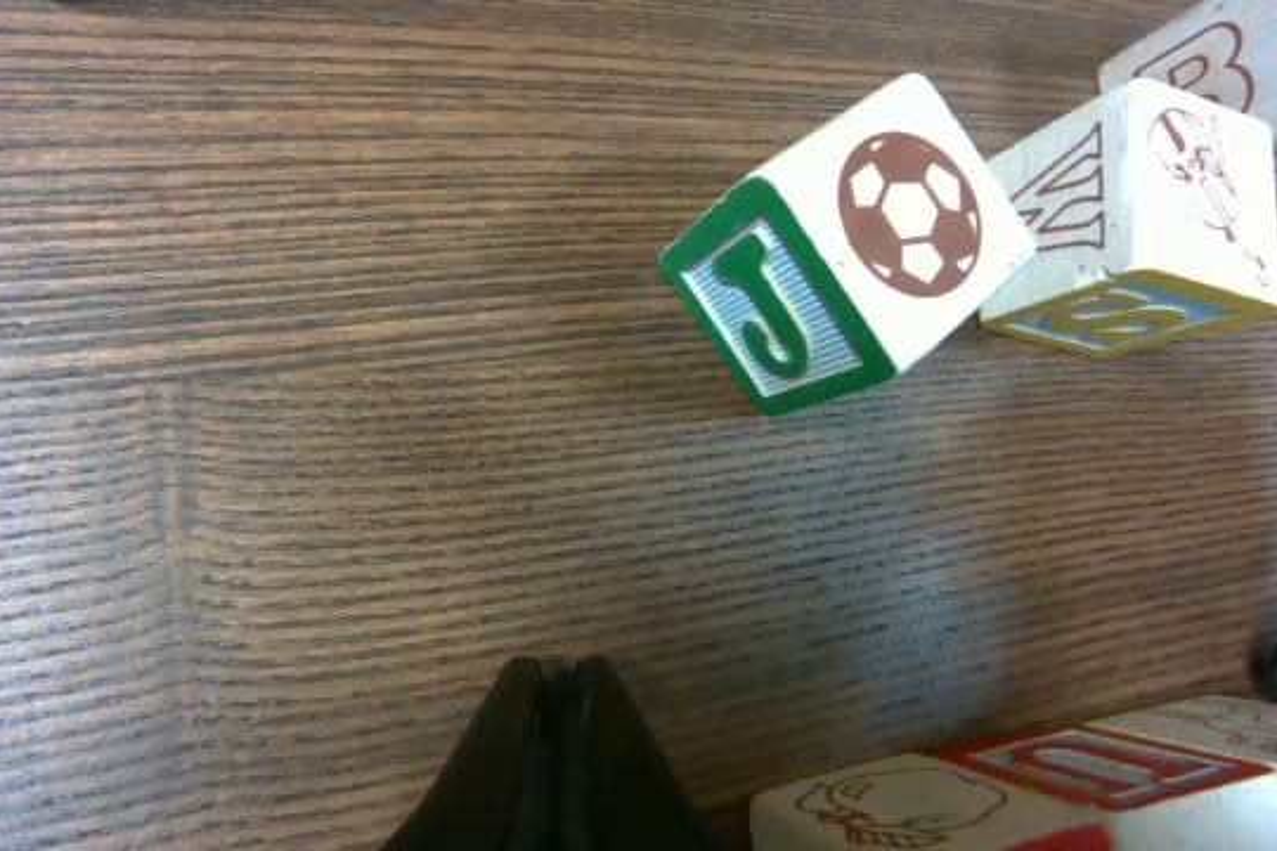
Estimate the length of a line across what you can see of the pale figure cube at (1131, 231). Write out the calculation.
Actual size ≈ 4.4 cm
Edge pixels: (1131, 79), (1131, 348)
Apparent size = 348 - 79 = 269 px
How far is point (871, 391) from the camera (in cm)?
12.4
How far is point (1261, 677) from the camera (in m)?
0.14
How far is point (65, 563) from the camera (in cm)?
8.6
